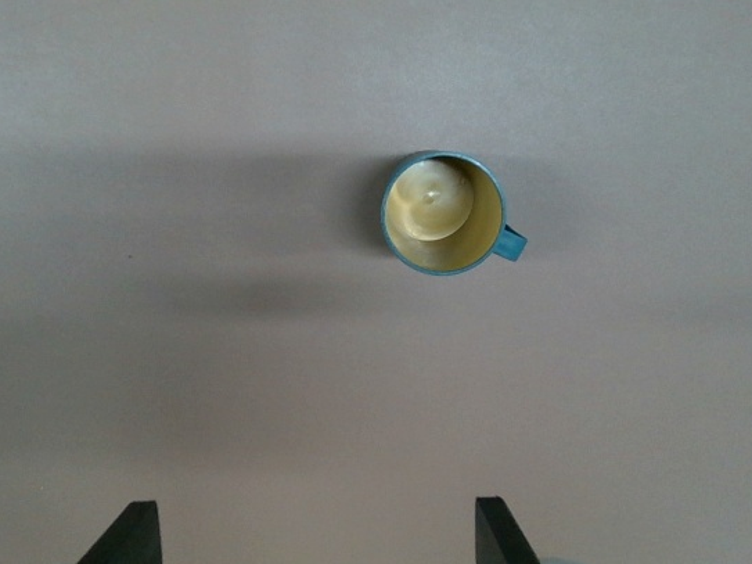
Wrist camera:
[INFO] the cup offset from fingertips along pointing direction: 0.297 metres
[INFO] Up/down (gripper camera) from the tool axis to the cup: up
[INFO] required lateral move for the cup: right
